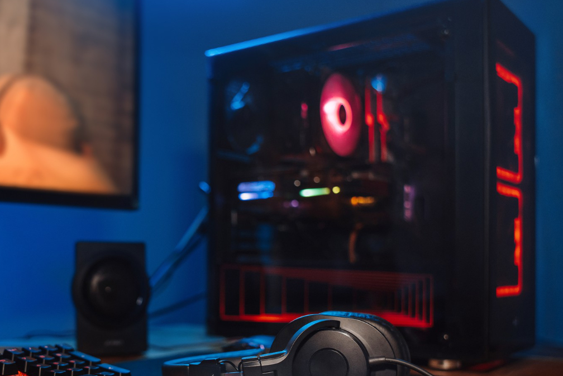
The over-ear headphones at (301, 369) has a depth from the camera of 0.568 m.
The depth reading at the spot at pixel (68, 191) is 1.024 m.
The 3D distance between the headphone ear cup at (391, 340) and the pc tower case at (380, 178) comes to 0.352 m.
